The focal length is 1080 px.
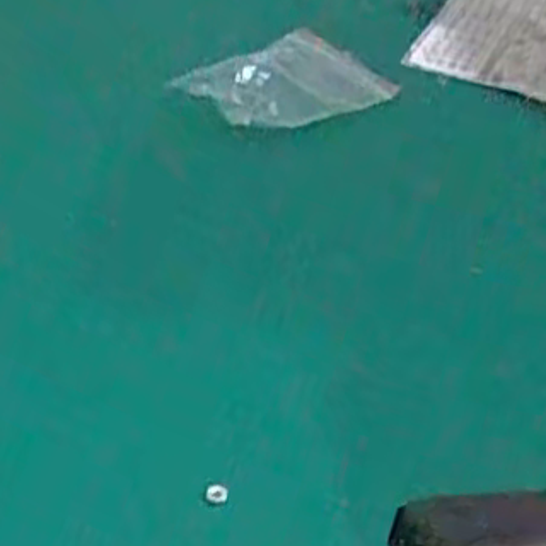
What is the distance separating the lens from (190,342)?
0.650 metres

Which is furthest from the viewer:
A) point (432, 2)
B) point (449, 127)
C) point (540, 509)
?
point (432, 2)

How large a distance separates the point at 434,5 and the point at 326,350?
0.805ft

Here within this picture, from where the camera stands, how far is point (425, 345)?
619mm

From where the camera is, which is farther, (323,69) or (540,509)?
(323,69)

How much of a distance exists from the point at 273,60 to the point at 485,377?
0.217m

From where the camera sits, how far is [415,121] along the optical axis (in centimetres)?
59.2

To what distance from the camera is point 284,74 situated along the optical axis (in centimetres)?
58.9

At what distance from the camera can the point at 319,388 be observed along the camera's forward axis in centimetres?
65.3

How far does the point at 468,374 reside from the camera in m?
0.629

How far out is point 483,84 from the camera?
25.39 inches

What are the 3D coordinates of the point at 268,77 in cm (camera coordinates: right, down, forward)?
(-0.2, -10.4, 58.3)

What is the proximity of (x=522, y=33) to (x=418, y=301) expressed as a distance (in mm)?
207

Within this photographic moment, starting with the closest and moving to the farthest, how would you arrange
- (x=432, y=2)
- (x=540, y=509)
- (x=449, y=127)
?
(x=540, y=509), (x=449, y=127), (x=432, y=2)

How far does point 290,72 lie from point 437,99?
89 millimetres

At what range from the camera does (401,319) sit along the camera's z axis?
0.612m

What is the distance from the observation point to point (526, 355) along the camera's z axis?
2.022 feet

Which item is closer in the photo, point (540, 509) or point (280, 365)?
point (540, 509)

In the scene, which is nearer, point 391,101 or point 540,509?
point 540,509

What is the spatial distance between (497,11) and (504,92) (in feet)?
0.367

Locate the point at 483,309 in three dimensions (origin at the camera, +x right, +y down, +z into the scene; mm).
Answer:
(116, 20, 602)

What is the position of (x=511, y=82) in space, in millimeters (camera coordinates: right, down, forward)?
(139, -111, 645)

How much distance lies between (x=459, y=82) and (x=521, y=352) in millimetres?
161
